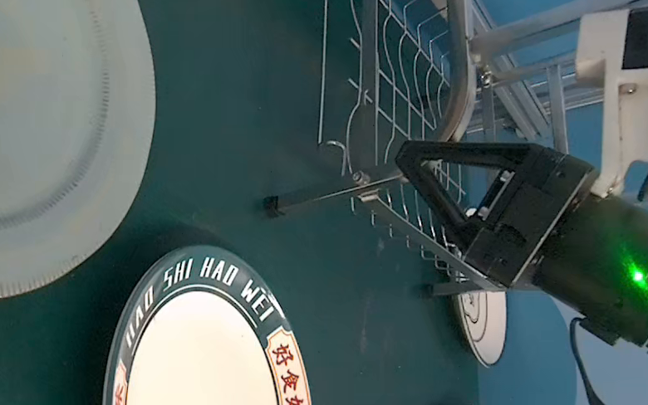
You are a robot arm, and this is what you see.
Depth reading at the surface at [125, 331]? Round it. Answer in a sentence.
=> The depth is 10 inches.
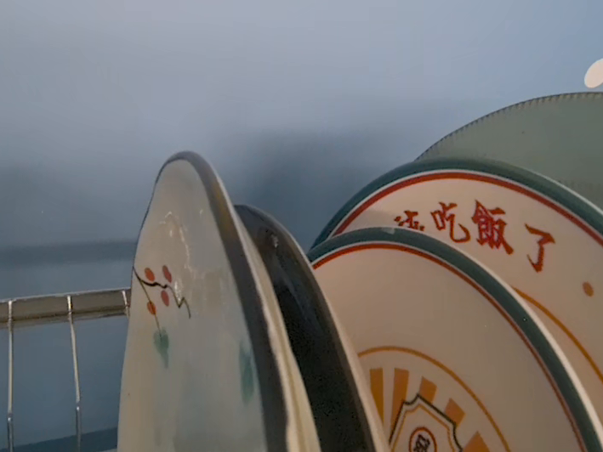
Depth reading at the surface at [353, 256]? Round it. Answer in a sentence.
=> The depth is 8 inches.
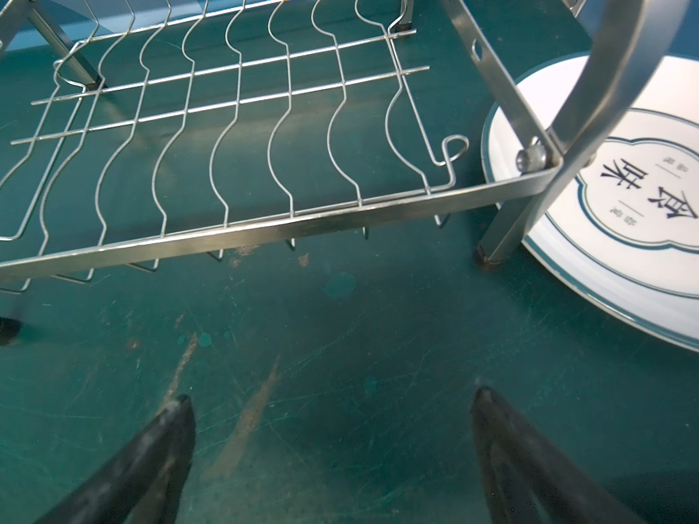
Depth reading at the surface at [589, 164]? Round it. Answer in a sentence.
=> The depth is 8 inches.
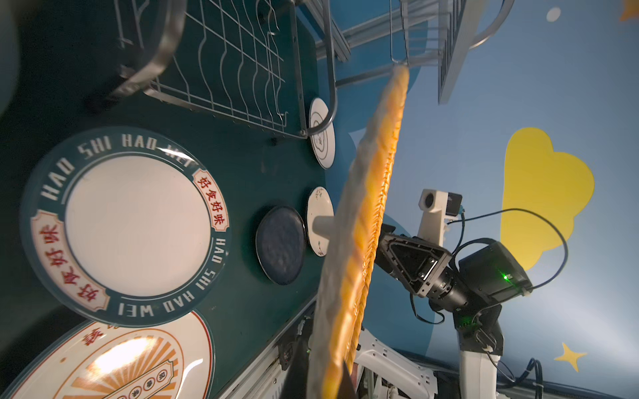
Depth reading at the surface at [573, 60]? Round it. Answer in a sentence.
=> The depth is 21 inches.
